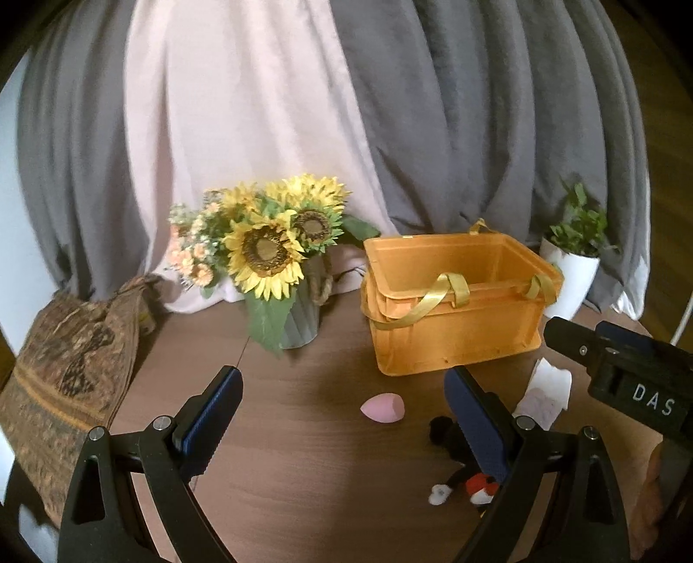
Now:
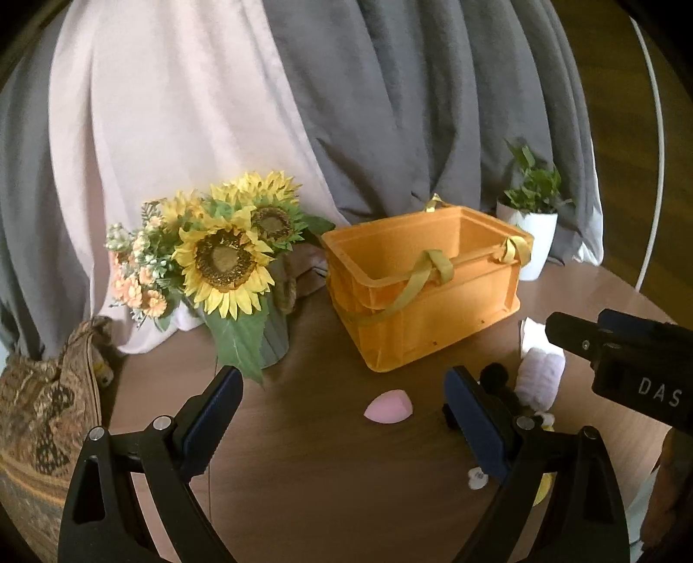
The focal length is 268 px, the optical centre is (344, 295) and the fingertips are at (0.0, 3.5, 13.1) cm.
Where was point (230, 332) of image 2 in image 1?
[261, 311]
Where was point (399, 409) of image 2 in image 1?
[391, 411]
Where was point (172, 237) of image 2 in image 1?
[226, 223]
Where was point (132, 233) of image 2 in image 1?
[193, 213]
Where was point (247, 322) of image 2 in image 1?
[276, 306]
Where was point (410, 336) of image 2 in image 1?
[421, 349]
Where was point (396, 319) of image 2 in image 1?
[407, 331]
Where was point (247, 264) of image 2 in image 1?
[284, 258]
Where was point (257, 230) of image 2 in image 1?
[297, 230]
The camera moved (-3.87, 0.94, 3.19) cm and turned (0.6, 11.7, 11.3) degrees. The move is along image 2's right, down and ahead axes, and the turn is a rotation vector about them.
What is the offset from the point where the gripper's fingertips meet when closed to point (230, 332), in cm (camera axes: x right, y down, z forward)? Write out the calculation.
Match in image 1: (261, 311)
Lens distortion: too large to triangulate
Depth by eye ≈ 24.9 cm
Right of the camera ≈ -11.4 cm
Down from the camera ≈ 3.8 cm
Offset = (right, down, depth) − fingertips = (-11.4, 3.8, 24.9) − (0.0, 3.5, 13.1) = (-11.4, 0.3, 11.8) cm
Between the fingers? no
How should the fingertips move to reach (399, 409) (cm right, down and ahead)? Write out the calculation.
Match in image 1: (391, 411)
Lens distortion: small
Without the rotation = (391, 411) rotated by (-0.6, -11.7, -11.3) degrees = (358, 406)
Shift in x = 358 − 399 = -41 px
Pixels from centre = 358 − 344 = 14 px
Depth = (focal length × move right − pixels from centre × move ahead) / shift = (268 × (-3.87) − 14 × 3.19) / (-41) = (-1037.16 − 44.66) / (-41) = -1081.82 / (-41) = 26.4 cm
Right of the camera ≈ 5.9 cm
Down from the camera ≈ 12.1 cm
Offset = (right, down, depth) − fingertips = (5.9, 12.1, 26.4) − (0.0, 3.5, 13.1) = (5.9, 8.6, 13.3) cm
Between the fingers? no
